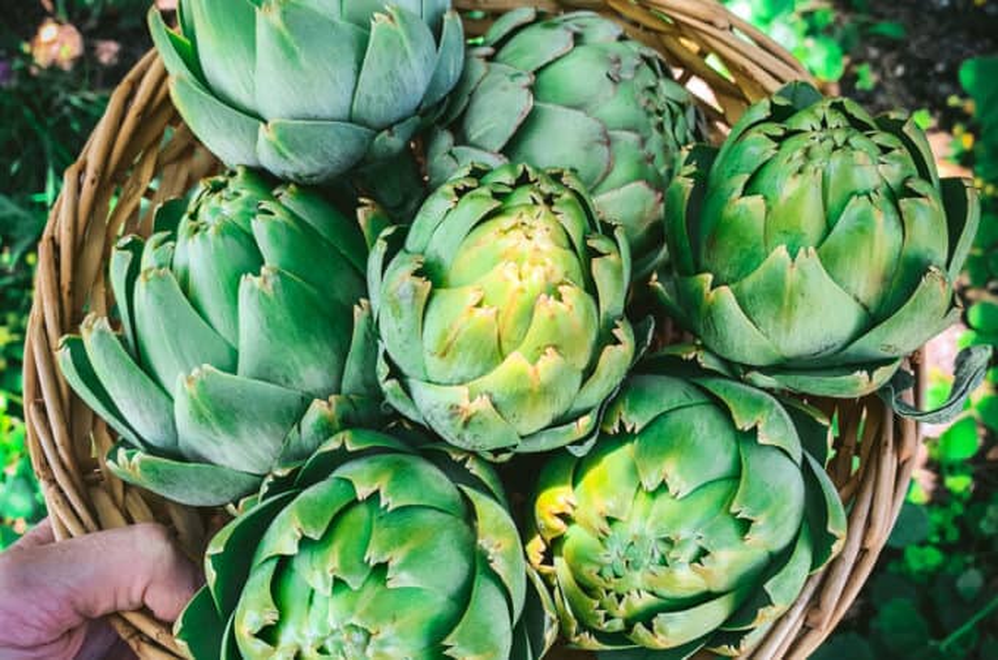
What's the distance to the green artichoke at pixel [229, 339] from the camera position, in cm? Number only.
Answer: 51.5
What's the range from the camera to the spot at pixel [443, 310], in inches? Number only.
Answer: 18.6
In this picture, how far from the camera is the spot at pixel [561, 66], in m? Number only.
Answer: 0.555
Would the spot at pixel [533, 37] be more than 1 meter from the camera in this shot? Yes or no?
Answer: no
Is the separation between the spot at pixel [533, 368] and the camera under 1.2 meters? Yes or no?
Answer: yes
